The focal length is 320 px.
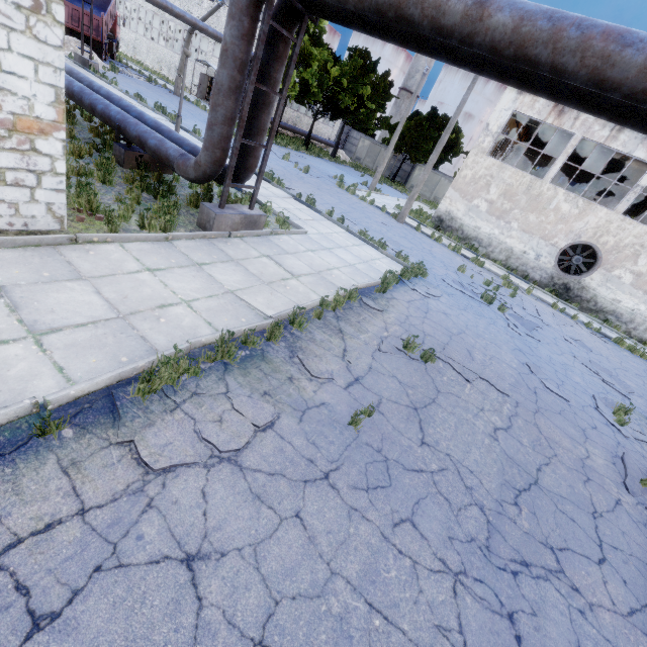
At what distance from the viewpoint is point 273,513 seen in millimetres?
3217

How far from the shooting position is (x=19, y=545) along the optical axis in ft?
7.68

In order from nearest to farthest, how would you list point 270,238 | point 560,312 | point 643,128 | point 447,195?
point 643,128 → point 270,238 → point 560,312 → point 447,195

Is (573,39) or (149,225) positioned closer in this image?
(573,39)

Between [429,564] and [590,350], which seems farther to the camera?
[590,350]

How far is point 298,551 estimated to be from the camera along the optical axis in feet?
9.93

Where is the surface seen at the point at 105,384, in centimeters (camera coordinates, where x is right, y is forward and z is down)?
(-240, 356, 67)

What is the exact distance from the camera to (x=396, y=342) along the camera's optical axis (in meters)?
7.10

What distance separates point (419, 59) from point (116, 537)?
342ft

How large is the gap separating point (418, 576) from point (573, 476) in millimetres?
4242

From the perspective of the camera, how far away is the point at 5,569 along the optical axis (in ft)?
7.29

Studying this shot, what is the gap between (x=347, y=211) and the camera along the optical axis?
1655 centimetres

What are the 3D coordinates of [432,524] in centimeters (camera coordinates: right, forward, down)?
(128, 382, 237)

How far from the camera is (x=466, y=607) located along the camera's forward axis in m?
3.22

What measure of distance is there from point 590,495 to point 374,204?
19321 millimetres

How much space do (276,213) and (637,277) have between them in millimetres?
20698

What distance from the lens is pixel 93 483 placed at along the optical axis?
2820 millimetres

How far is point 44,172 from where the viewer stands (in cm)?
498

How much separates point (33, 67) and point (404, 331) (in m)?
7.65

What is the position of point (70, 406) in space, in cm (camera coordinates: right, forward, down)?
(-256, 327, 84)

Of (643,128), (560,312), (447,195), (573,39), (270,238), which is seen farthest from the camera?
(447,195)

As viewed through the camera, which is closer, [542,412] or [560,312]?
[542,412]

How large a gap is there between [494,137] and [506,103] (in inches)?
72.2
